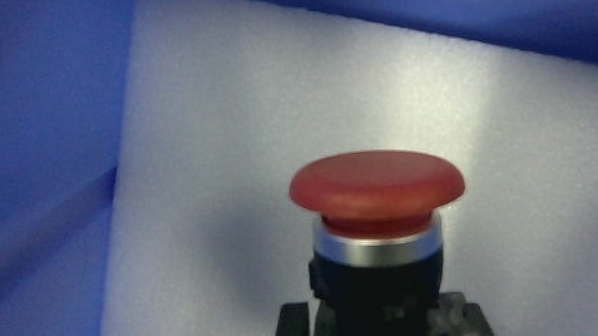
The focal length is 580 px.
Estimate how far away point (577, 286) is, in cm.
18.0
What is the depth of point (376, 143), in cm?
17.4
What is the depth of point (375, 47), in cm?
16.9
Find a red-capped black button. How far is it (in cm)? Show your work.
Location: (377, 186)
Endpoints: (290, 194), (461, 194)
Span in pixels = 461 - 290 = 171 px
True span ~ 4.0 cm
Depth = focal length * true span / span in pixels = 580 * 4.0 / 171 = 13.6 cm
